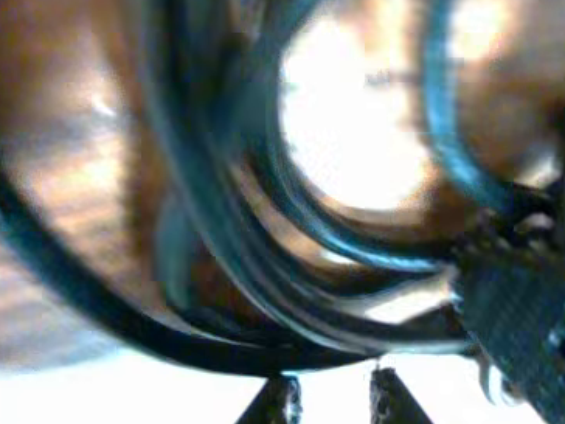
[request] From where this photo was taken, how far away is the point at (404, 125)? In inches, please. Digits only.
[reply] 2.8
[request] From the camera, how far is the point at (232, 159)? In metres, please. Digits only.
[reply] 0.066
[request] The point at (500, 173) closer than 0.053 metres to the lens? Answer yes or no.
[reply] No
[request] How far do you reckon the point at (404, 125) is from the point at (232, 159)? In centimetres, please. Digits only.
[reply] 2.5
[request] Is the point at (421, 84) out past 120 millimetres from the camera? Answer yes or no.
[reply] No
